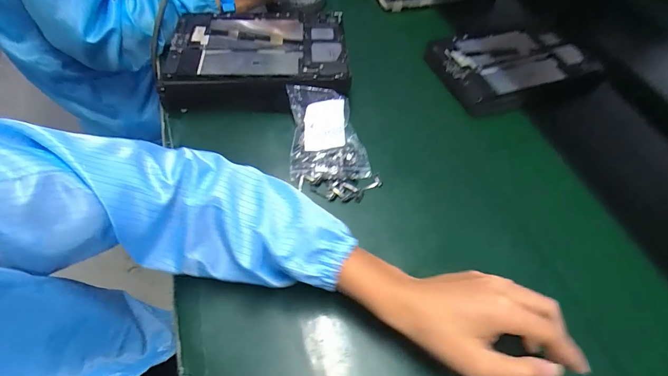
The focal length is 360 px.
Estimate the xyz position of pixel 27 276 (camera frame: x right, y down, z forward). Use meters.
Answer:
(-0.210, 0.061, 0.247)

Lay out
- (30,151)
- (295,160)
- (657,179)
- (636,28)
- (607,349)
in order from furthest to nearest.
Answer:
(636,28), (657,179), (295,160), (607,349), (30,151)

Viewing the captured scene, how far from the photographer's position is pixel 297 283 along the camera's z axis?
34.4cm

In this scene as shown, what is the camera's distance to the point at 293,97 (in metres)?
0.48

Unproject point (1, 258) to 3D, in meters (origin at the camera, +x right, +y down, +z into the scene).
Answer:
(-0.210, 0.044, 0.228)

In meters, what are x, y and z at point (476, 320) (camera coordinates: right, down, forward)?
(0.109, 0.101, 0.275)

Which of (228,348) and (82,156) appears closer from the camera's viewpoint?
(82,156)

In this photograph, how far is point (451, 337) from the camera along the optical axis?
27.6cm

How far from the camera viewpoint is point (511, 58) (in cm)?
56.6

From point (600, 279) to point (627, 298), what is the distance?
0.03 m

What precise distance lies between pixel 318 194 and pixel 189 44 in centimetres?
28.7

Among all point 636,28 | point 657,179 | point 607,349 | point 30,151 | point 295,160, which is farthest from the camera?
point 636,28

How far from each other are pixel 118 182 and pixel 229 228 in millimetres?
91

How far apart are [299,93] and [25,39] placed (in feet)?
1.54

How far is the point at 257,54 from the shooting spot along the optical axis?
0.50 metres

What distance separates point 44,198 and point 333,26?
428mm

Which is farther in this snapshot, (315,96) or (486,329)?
(315,96)

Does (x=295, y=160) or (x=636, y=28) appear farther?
(x=636, y=28)

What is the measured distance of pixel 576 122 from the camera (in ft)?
1.99

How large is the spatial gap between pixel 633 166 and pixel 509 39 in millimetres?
331

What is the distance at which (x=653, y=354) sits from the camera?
332mm

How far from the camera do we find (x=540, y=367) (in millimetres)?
272

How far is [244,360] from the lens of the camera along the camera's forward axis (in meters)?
0.33
